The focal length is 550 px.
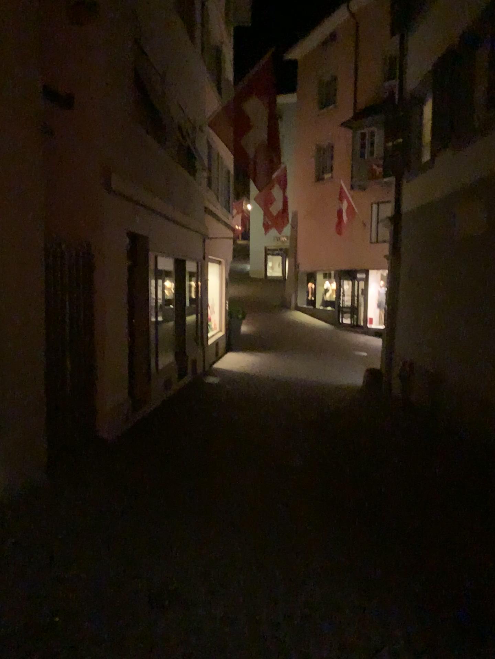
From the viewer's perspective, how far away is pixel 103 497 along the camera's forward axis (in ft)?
13.9

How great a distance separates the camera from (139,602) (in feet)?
9.40

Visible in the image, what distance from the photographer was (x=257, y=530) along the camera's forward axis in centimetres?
379

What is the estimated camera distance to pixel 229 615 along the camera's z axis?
277 centimetres

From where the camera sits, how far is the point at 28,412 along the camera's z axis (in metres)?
4.48

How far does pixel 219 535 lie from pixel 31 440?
6.08 ft

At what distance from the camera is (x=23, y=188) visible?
4.27 metres

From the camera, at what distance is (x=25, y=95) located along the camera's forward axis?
14.0ft

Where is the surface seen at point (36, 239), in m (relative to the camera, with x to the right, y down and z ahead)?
(-1.71, -0.67, 4.45)

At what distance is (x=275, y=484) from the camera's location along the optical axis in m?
4.73

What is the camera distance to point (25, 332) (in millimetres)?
4426

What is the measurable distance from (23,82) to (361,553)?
13.8ft

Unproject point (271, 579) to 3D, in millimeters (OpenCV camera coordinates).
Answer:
(139, 1478, 3145)

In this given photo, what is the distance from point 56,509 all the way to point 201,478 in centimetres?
127

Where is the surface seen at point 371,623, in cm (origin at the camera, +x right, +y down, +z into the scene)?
(62, 151, 274)
